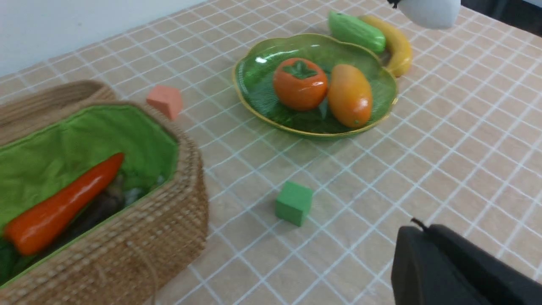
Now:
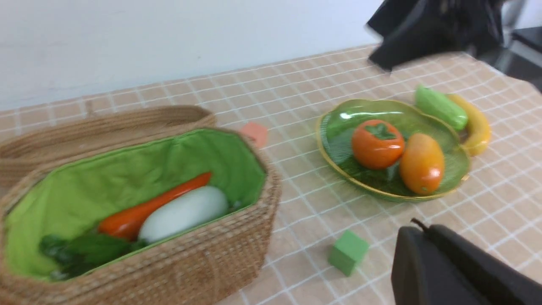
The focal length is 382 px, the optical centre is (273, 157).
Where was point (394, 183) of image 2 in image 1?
[328, 121]
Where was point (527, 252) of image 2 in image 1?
[466, 164]
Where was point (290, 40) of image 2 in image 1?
out of view
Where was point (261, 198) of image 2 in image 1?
[178, 171]
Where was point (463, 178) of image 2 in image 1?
[393, 101]
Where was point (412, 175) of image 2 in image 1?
[342, 109]
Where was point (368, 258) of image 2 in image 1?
[315, 204]
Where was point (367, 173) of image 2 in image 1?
[301, 117]
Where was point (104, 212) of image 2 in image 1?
[10, 218]
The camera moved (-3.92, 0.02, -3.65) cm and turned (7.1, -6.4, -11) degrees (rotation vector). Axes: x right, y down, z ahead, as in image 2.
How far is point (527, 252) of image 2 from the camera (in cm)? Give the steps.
In image 1: (466, 164)
Lens distortion: small
Corrected for the turn = (466, 164) rotated by (-7.1, 6.4, 11) degrees = (516, 258)
Parallax in x = 516 - 527 = -11 px
Pixels from centre = 516 - 273 = 243 px
Depth = (focal length × move right - pixels from centre × move ahead) / parallax = (382 × (-3.92) - 243 × (-3.65)) / (-11) = (-1497.44 - (-886.95)) / (-11) = -610.49 / (-11) = 55.5 cm
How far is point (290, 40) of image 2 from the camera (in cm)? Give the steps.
In image 1: out of view, so can't triangulate
Depth by eye ≈ 90.3 cm
